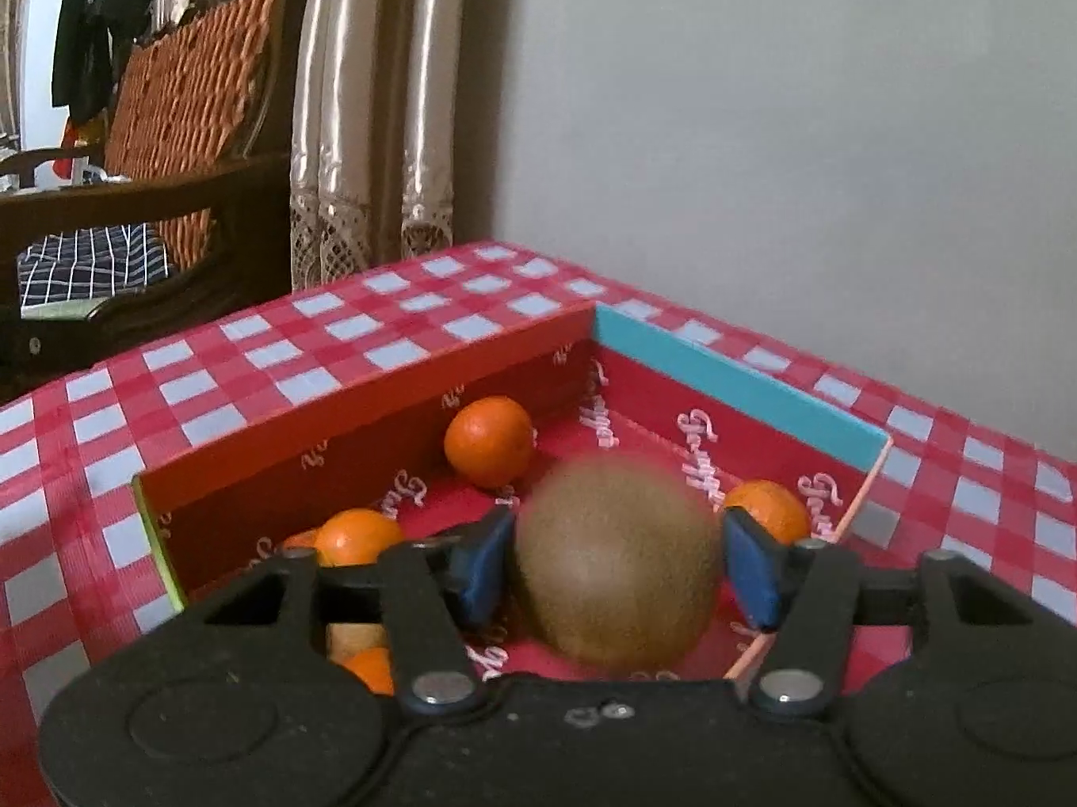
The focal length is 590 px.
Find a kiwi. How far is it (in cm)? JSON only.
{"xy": [618, 553], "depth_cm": 10.6}
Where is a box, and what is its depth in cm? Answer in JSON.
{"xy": [601, 378], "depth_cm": 31.1}
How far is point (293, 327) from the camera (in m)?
0.357
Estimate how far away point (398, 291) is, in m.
0.429
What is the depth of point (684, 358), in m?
0.278
